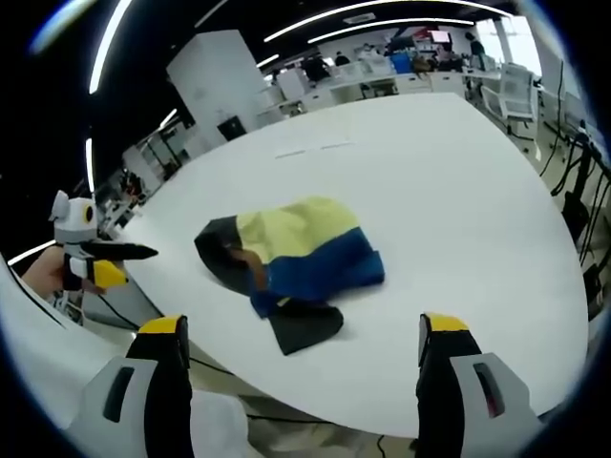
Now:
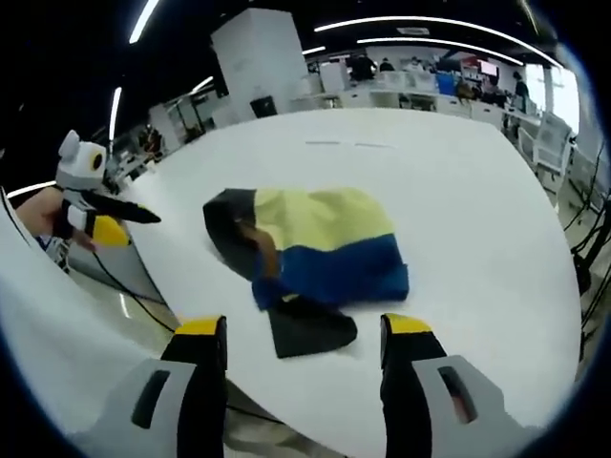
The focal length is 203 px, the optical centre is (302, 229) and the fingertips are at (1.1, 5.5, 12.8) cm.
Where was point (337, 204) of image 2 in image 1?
[305, 213]
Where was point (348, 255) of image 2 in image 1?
[323, 254]
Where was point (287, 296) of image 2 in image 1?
[281, 301]
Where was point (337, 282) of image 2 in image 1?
[318, 280]
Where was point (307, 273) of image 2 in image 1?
[292, 278]
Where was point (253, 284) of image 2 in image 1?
[251, 298]
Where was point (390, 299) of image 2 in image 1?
[370, 284]
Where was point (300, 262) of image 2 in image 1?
[284, 270]
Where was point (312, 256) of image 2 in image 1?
[293, 262]
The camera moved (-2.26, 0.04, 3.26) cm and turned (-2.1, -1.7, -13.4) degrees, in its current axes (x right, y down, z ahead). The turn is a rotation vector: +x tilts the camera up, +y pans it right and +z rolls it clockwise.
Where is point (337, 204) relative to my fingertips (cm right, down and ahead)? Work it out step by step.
Same point in image 1: (305, 213)
Lens distortion: small
Corrected for the turn = (305, 213) rotated by (2.1, 1.7, 13.4) degrees = (316, 207)
Disparity in x = 316 - 337 = -21 px
Pixels from centre = 316 - 302 = 14 px
Depth = (focal length · move right - pixels from centre · move ahead) / disparity = (203 · (-2.26) - 14 · 3.26) / (-21) = (-458.78 - 45.64) / (-21) = -504.42 / (-21) = 24.0 cm
Right of the camera = (x - centre x) · depth / focal length = (337 - 302) · 24.0 / 203 = 4.1 cm
Down from the camera = (y - centre y) · depth / focal length = (204 - 229) · 24.0 / 203 = -3.0 cm
From the fingertips = (right, down, depth) - fingertips = (4.1, -3.0, 24.0) - (1.1, 5.5, 12.8) = (3.0, -8.5, 11.2) cm
Is that point where the fingertips would close? no
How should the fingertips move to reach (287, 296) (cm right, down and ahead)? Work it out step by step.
Same point in image 1: (281, 301)
Lens distortion: too large to triangulate
Depth ≈ 20.6 cm
Right of the camera ≈ -1.5 cm
Down from the camera ≈ 7.1 cm
From the fingertips = (right, down, depth) - fingertips = (-1.5, 7.1, 20.6) - (1.1, 5.5, 12.8) = (-2.6, 1.6, 7.8) cm
Is that point where the fingertips would close? no
